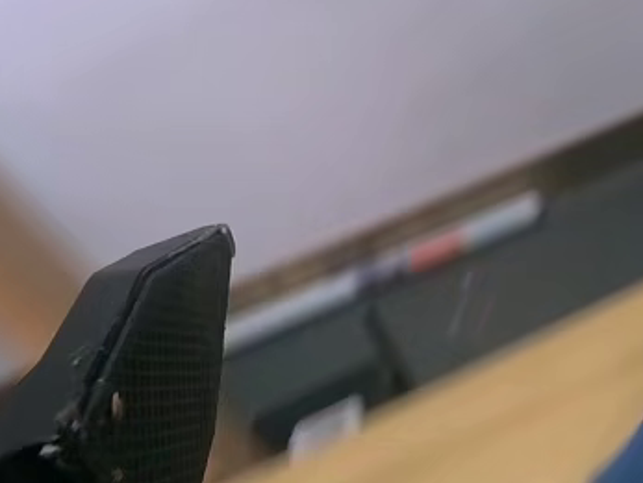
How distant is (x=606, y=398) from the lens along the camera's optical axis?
28.8 cm

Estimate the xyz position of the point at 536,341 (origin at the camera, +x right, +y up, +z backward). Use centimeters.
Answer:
(9.6, -4.4, -32.1)

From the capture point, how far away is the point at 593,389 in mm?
294

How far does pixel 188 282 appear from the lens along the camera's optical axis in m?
0.094

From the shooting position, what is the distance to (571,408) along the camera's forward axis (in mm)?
292

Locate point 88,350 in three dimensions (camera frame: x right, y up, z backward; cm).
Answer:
(-2.2, -1.0, -7.3)

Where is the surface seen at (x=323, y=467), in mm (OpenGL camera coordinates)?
(2, -96, -325)

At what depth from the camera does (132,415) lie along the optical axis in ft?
0.245

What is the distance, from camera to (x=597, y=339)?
1.014ft

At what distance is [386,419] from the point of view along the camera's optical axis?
330mm

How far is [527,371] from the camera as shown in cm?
31.4

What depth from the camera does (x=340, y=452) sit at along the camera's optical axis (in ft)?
1.071
